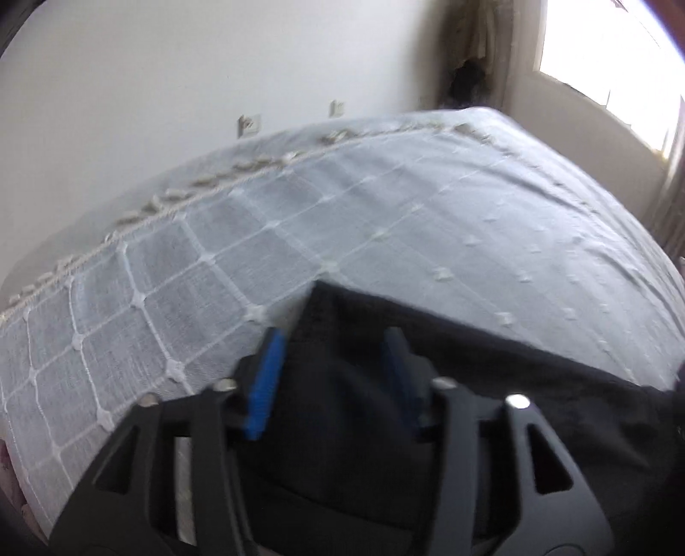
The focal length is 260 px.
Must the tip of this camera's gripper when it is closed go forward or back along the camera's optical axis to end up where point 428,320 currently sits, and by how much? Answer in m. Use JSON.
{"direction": "forward", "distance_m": 0.035}

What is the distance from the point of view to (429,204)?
0.929 feet

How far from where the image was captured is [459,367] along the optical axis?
0.15m

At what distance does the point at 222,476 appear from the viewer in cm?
4.1

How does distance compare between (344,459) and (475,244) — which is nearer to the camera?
(344,459)

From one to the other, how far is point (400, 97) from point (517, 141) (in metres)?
1.08

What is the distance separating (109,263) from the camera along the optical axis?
0.18 m

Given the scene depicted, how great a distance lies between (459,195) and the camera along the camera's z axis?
0.31 metres

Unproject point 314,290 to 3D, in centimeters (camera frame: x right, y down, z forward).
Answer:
(-1.2, 1.3, 18.3)

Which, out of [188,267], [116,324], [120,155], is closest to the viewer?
[116,324]

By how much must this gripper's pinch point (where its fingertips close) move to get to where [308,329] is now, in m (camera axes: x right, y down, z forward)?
(-0.014, 0.002, 0.032)

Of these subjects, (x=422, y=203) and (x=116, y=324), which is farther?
(x=422, y=203)

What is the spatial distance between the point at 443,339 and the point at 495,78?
225.8 centimetres

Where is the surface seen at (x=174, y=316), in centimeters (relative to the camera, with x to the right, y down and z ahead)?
(-11.1, 3.2, 16.0)

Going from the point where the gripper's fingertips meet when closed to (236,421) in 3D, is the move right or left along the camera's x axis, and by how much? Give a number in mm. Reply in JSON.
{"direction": "left", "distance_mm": 27}

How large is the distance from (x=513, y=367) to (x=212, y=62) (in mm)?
1121

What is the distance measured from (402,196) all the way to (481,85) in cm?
207.7

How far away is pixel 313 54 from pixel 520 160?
97.6 cm

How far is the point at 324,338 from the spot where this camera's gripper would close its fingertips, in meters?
0.03

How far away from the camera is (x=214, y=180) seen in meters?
0.28

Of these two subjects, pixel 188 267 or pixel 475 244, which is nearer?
pixel 188 267

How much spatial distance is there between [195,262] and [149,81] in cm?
87.6

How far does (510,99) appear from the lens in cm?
144.1

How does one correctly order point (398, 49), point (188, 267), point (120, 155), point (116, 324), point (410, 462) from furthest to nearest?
point (398, 49) → point (120, 155) → point (188, 267) → point (116, 324) → point (410, 462)

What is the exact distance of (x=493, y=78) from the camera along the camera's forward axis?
52.03 inches

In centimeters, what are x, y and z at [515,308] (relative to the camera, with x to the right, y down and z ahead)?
(16.2, 3.2, 19.0)

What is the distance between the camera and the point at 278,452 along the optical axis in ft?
0.35
